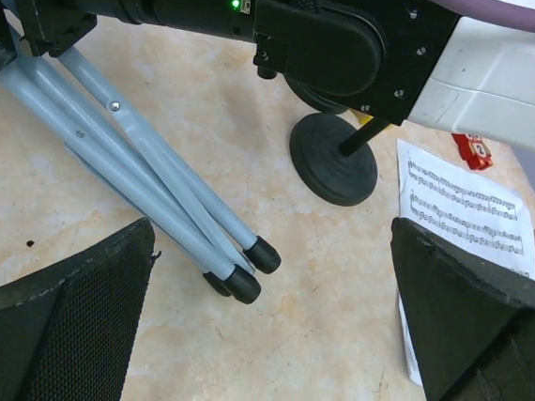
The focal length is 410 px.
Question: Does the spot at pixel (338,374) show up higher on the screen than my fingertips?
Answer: No

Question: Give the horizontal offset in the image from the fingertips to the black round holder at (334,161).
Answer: Right by 6.5 cm

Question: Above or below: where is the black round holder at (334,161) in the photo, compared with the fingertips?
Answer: Above

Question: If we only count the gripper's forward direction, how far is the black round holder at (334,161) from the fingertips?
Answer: 20.8 cm

